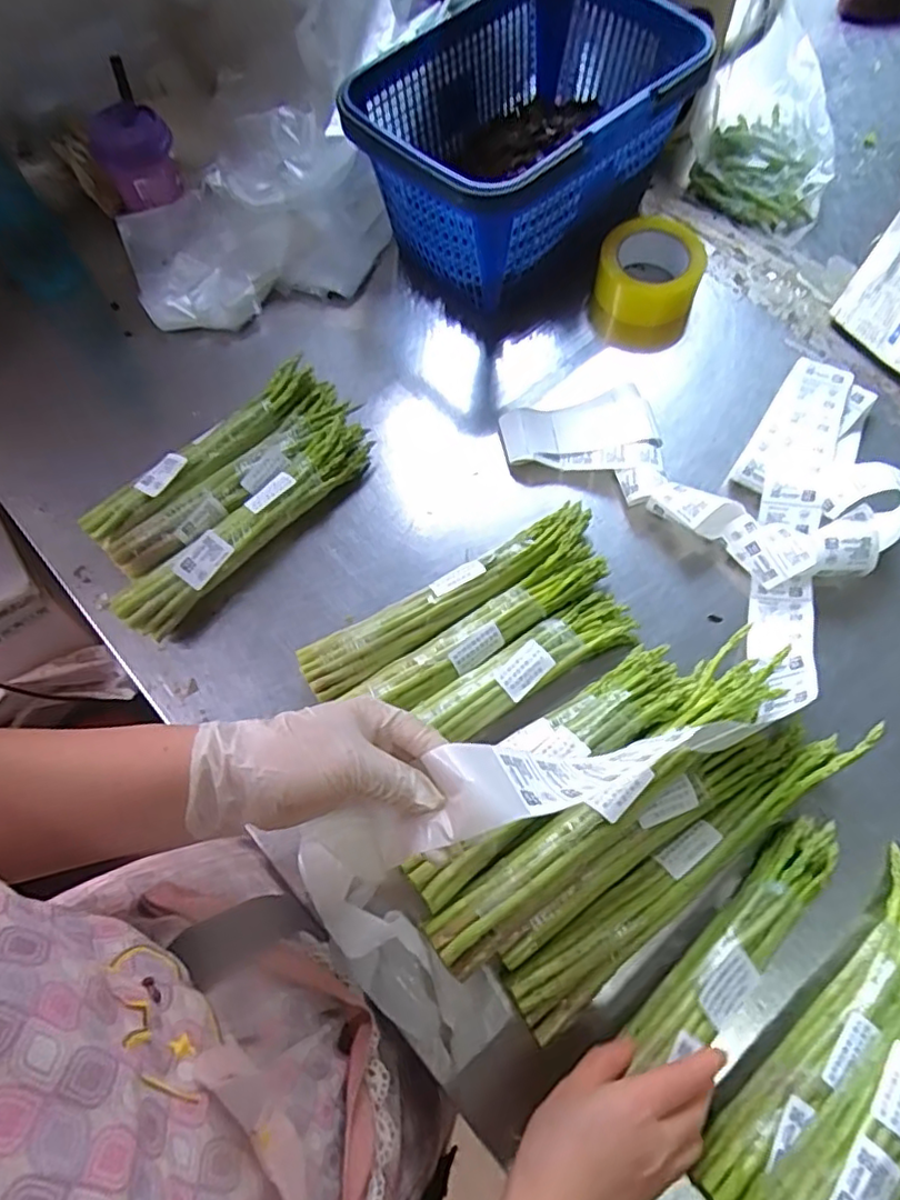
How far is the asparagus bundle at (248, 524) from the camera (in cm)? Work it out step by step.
Edges: (126, 626), (366, 432)
Real size ~ 29.3 cm
Size in the image = sqrt((366 - 126)**2 + (626 - 432)**2) = 309 px
Focal length ~ 650 px
Distance = focal length * real size / size in the image = 650 * 29.3 / 309 = 61.6 cm
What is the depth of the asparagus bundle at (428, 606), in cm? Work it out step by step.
Edges: (305, 681), (588, 525)
Real size ~ 28.9 cm
Size in the image = sqrt((588 - 305)**2 + (681 - 525)**2) = 323 px
Distance = focal length * real size / size in the image = 650 * 28.9 / 323 = 58.2 cm
